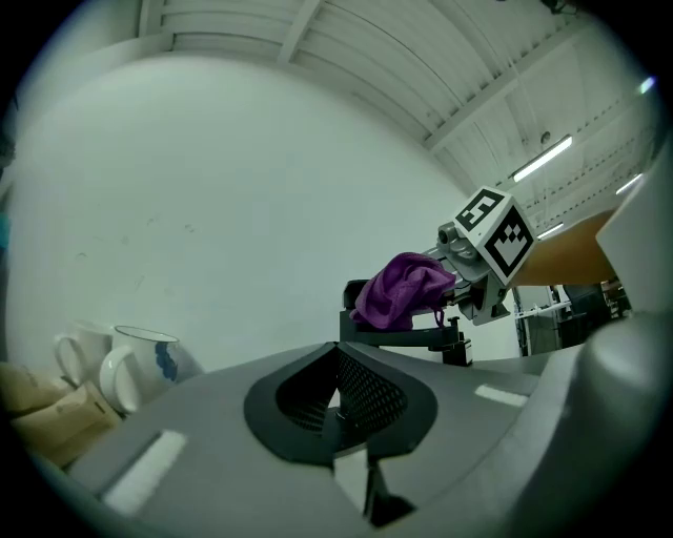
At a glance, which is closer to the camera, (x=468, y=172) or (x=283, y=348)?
(x=283, y=348)

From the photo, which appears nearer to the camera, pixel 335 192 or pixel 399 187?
pixel 335 192

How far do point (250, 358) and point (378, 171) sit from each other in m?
0.66

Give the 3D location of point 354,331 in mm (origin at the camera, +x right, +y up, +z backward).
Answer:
(24, -85, -197)

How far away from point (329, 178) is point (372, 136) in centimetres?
59.4

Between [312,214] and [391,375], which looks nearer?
[391,375]

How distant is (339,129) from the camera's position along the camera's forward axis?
537 mm

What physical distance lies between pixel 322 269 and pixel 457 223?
0.22 metres

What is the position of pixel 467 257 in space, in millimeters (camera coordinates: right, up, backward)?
(155, 10, -157)

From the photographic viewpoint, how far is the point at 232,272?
0.21m

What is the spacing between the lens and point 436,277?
0.454 ft

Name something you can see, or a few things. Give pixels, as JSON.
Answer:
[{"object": "cloth", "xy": [404, 290]}]

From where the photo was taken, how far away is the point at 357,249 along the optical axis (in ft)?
1.12

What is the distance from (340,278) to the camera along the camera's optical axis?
0.965 ft

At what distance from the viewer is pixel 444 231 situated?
0.581 feet

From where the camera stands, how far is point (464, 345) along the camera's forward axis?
0.33 meters

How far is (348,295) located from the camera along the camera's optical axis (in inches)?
8.57

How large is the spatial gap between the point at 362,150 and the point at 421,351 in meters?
0.71
